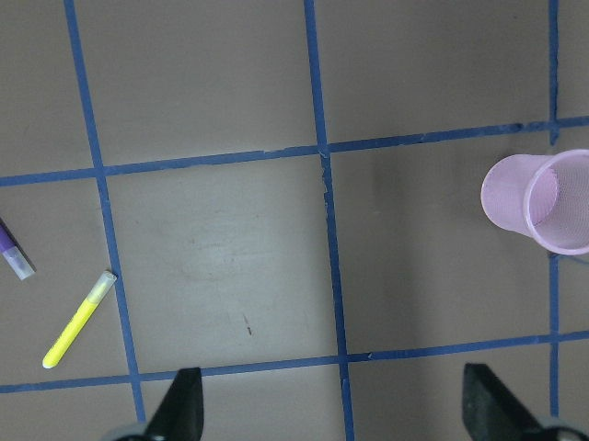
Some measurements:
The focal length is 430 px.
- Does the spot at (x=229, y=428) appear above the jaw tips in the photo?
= no
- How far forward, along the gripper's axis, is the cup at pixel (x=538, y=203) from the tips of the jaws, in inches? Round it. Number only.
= 12
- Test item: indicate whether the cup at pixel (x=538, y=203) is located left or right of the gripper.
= right
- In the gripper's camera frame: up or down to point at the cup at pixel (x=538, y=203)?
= up
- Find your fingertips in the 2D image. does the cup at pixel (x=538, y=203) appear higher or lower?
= higher
